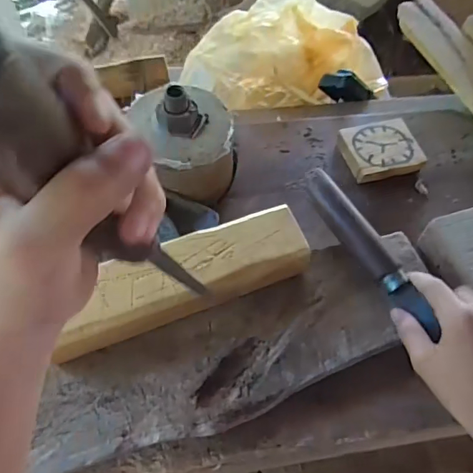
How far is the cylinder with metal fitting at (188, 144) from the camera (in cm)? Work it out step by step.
Endpoints: (159, 87), (217, 202)
Physical span ≈ 12.3 cm
Span in pixels = √((217 − 159)² + (202 − 87)²) = 129 px
Focal length ≈ 460 px
Distance = focal length × physical span / span in pixels = 460 × 12.3 / 129 = 43.9 cm
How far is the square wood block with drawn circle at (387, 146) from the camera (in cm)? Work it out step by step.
Endpoints: (342, 158), (418, 143)
Physical span ≈ 8.2 cm
Span in pixels = √((418 − 342)² + (158 − 143)²) = 77 px
Distance = focal length × physical span / span in pixels = 460 × 8.2 / 77 = 49.0 cm
